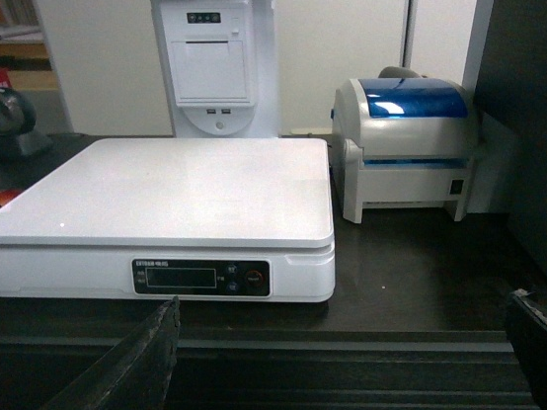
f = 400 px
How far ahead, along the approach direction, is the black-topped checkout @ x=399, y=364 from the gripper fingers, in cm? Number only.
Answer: 20.3
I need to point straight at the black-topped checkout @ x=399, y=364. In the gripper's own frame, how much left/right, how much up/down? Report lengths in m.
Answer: right: 0.087, down: 0.257
